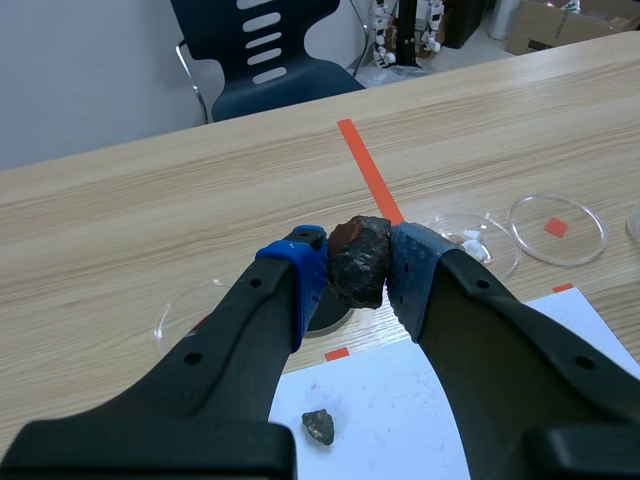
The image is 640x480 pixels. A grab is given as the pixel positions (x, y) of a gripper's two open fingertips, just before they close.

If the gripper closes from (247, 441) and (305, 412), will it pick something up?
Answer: No

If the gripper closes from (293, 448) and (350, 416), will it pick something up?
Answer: Yes

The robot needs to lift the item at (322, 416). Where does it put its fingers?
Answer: [[297, 443], [344, 414]]

